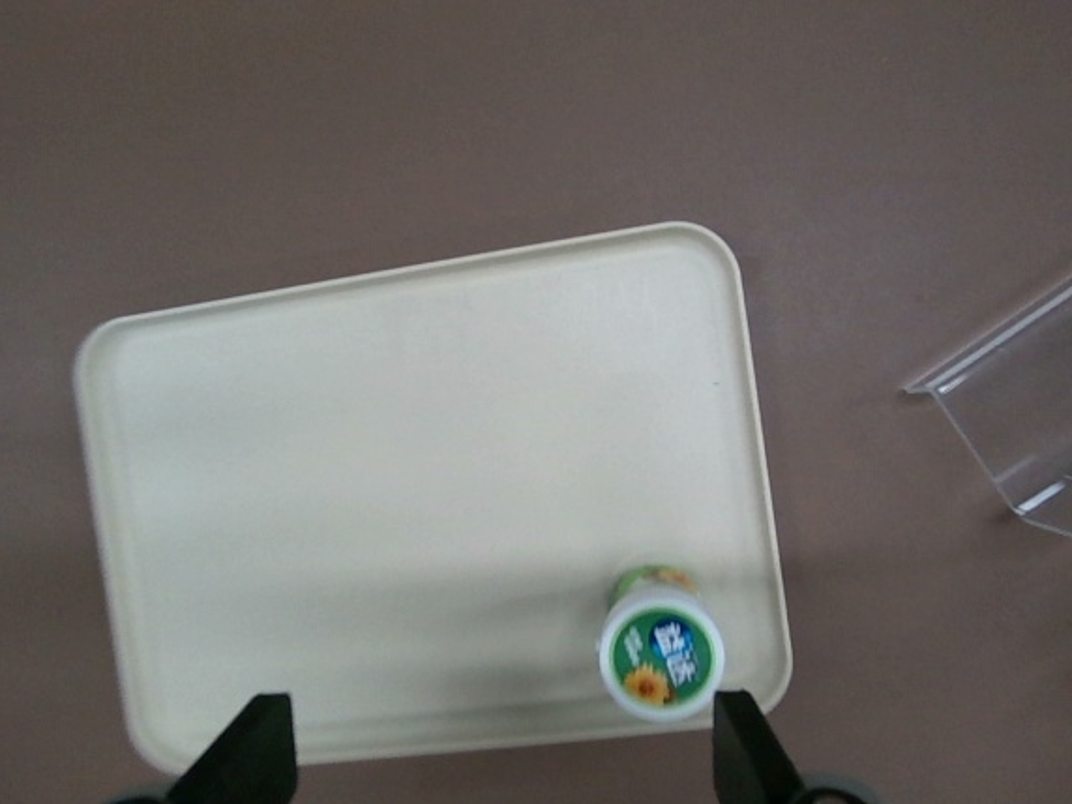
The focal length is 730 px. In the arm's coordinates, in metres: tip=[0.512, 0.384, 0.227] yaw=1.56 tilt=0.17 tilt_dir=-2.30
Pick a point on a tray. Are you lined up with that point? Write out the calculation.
Tray: at (416, 469)
Going straight down, the gripper lands at: (595, 543)
Error right in the picture ≈ -0.096 m
Error up in the picture ≈ 0.040 m
Picture right, in the arm's axes = (cos(yaw), sin(yaw)) = (cos(1.56), sin(1.56)) = (0.011, 1.000)
Picture up, in the arm's axes = (-sin(yaw), cos(yaw)) = (-1.000, 0.011)
Move = error right * picture right + error up * picture up = -0.096 * (0.011, 1.000) + 0.040 * (-1.000, 0.011) = (-0.041, -0.096) m
New position = tip + move = (0.512, 0.384) + (-0.041, -0.096) = (0.471, 0.288) m
Length of the move = sqrt((-0.041)^2 + (-0.096)^2) = 0.104 m
Lined up (within 0.02 m)? 0.104 >= 0.02, so no
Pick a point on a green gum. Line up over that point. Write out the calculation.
Green gum: at (660, 647)
Going straight down, the gripper lands at: (595, 543)
Error right in the picture ≈ 0.032 m
Error up in the picture ≈ -0.036 m
Picture right, in the arm's axes = (cos(yaw), sin(yaw)) = (cos(1.56), sin(1.56)) = (0.011, 1.000)
Picture up, in the arm's axes = (-sin(yaw), cos(yaw)) = (-1.000, 0.011)
Move = error right * picture right + error up * picture up = 0.032 * (0.011, 1.000) + (-0.036) * (-1.000, 0.011) = (0.036, 0.032) m
New position = tip + move = (0.512, 0.384) + (0.036, 0.032) = (0.548, 0.416) m
Length of the move = sqrt(0.036^2 + 0.032^2) = 0.048 m
Already lined up (within 0.02 m)? 0.048 >= 0.02, so no
